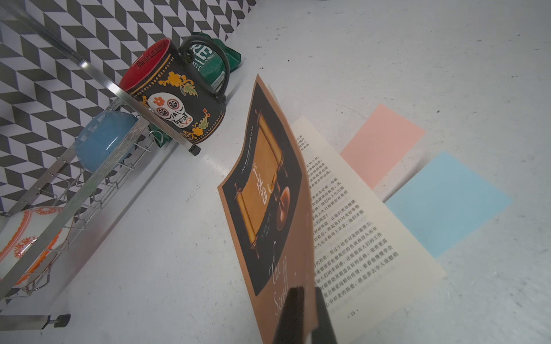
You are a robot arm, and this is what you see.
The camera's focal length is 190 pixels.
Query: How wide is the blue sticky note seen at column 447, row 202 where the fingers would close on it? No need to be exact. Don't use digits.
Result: Three inches
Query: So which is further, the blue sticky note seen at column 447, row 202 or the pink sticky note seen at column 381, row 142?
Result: The pink sticky note
